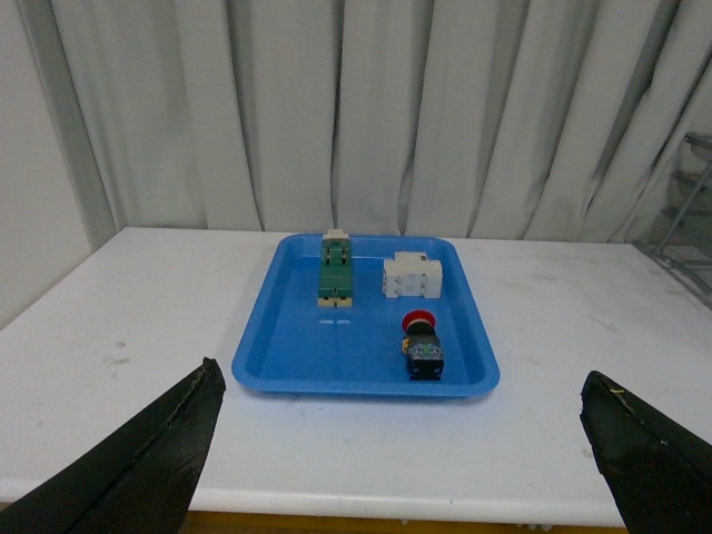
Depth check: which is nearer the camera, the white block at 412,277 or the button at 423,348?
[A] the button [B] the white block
A
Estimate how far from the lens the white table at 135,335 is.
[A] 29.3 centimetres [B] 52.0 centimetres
B
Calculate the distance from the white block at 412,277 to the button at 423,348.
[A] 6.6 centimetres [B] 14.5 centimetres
B
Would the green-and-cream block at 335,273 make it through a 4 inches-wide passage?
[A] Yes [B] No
A
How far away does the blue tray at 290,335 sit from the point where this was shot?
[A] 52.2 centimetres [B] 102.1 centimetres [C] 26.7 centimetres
A
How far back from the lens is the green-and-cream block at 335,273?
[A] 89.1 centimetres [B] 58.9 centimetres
B
